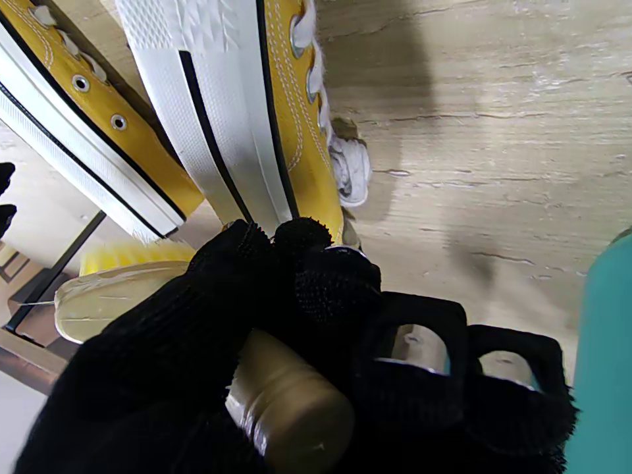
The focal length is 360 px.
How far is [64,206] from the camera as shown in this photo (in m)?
0.471

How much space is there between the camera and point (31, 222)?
58.8 centimetres

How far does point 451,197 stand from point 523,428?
0.152m

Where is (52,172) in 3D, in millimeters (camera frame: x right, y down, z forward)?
(-289, -71, 389)

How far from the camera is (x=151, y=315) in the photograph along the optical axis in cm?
6.5

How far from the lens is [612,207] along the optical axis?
0.166 m

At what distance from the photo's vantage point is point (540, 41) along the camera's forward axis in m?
0.125

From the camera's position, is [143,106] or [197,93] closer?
[197,93]

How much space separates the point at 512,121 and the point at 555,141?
20 mm

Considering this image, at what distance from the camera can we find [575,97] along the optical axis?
135mm

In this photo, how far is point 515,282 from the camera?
238mm

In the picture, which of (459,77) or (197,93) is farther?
(459,77)

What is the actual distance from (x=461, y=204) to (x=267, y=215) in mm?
114

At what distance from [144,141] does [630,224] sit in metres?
0.257

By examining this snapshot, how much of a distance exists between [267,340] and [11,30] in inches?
7.61

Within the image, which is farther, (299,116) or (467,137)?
(467,137)

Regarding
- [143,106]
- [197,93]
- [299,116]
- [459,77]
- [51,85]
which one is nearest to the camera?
[197,93]

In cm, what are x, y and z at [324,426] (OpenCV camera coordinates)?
(0.2, 3.5, 6.6)

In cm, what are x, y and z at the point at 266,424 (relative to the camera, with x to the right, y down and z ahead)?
(-0.9, 3.5, 6.6)

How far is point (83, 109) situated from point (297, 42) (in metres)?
0.143

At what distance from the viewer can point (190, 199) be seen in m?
0.241

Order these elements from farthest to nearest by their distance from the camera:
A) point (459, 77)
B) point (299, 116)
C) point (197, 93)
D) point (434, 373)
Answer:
point (459, 77)
point (299, 116)
point (197, 93)
point (434, 373)

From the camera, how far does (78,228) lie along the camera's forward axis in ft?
1.743
